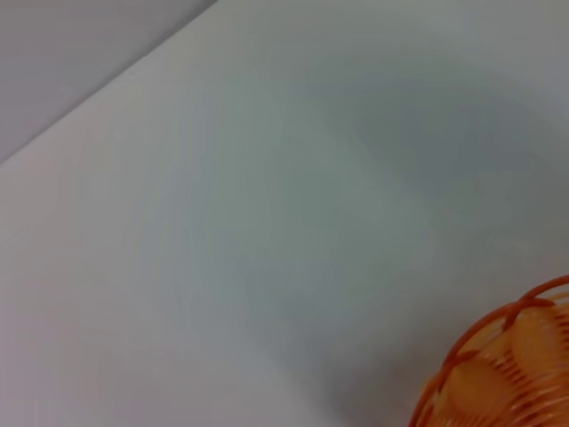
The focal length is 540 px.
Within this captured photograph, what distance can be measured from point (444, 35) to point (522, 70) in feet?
0.161

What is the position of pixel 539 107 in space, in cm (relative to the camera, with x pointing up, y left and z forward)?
(5.9, -14.1, 29.6)

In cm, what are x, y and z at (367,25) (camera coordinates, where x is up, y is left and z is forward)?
(11.5, -5.4, 33.0)

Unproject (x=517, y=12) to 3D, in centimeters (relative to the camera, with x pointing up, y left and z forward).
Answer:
(12.0, -14.1, 32.4)

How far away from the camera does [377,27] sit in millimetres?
329

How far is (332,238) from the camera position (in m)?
0.277

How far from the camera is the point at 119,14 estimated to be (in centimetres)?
31.4

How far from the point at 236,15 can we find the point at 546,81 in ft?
0.611

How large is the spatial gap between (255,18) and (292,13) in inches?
0.90

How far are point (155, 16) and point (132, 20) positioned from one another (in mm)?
15

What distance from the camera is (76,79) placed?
31.8 centimetres

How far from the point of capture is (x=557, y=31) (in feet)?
1.035

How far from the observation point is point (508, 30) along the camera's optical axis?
319 mm

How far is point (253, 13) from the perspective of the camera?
341 mm

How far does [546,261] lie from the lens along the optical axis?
26.2 cm

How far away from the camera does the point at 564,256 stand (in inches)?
10.25

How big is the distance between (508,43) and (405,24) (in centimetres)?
6.0
